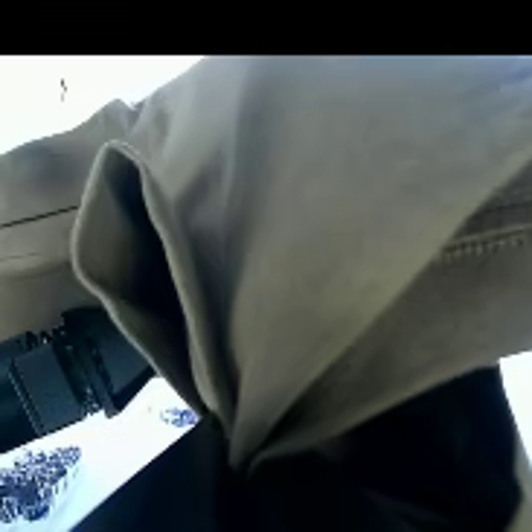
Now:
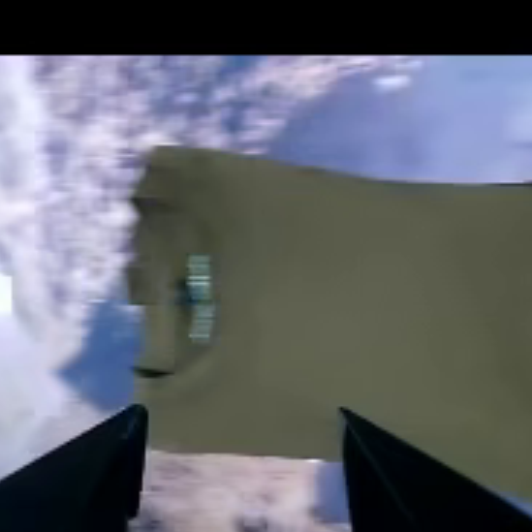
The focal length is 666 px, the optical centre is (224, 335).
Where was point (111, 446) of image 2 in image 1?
on the gripper
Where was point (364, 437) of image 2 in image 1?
on the gripper
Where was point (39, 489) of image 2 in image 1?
on the gripper
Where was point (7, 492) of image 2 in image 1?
on the gripper
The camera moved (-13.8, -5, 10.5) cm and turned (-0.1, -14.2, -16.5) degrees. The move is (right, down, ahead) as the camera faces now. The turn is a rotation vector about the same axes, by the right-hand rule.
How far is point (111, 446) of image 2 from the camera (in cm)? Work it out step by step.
In image 1: it moves with the camera, so can't triangulate
Estimated depth ≈ 13.7 cm
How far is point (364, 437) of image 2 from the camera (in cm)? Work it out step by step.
In image 1: it moves with the camera, so can't triangulate
Estimated depth ≈ 14.4 cm
